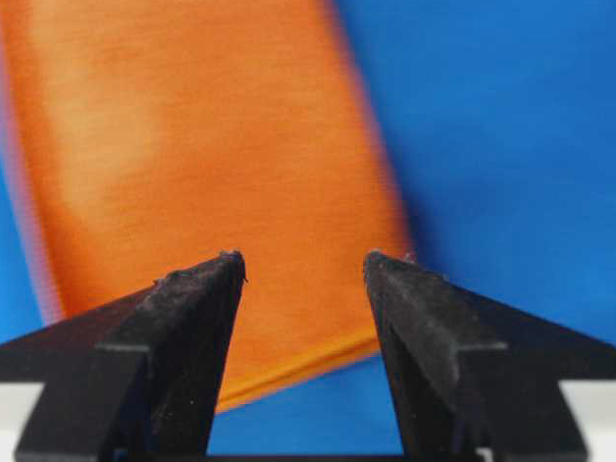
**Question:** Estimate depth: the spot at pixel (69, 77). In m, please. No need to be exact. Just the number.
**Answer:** 0.30

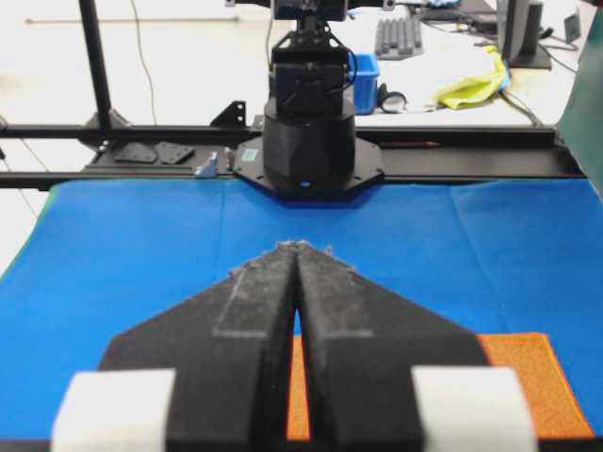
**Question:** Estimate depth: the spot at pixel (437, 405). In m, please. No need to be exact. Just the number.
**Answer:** 0.08

